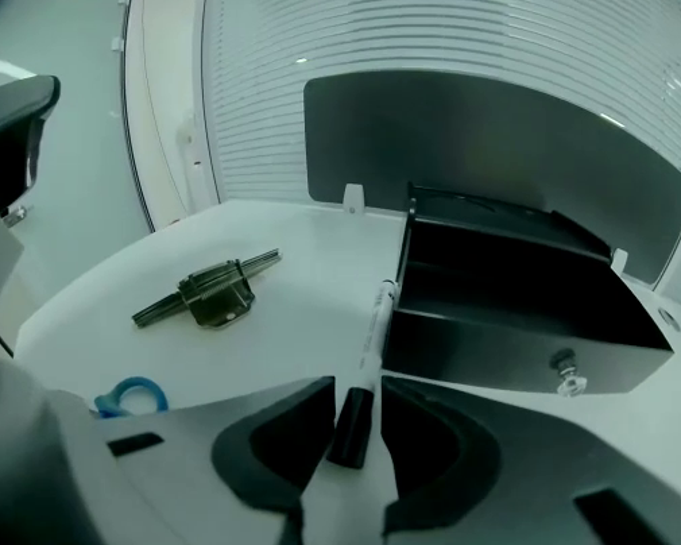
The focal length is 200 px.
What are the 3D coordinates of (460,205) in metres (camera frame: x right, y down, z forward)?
(0.135, -0.077, 0.203)

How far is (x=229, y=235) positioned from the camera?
32.8 centimetres

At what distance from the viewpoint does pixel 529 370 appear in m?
0.09

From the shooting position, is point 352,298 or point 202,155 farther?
point 202,155

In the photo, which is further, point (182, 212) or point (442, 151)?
point (182, 212)

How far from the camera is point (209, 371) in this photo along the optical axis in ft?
0.40

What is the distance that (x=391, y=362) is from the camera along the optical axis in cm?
11.4

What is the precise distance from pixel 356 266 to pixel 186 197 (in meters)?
1.86

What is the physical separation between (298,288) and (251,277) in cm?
6.1

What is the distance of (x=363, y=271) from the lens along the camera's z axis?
0.22 meters

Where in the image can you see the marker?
[371,341]

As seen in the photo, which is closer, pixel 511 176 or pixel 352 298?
pixel 352 298

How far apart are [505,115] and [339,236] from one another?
0.31 meters

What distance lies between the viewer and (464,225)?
0.16 meters

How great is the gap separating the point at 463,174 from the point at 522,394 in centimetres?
31.0

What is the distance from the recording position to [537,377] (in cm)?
8.5

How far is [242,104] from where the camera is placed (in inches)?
15.79

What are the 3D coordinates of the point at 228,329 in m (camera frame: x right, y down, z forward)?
(-0.093, 0.047, 0.155)
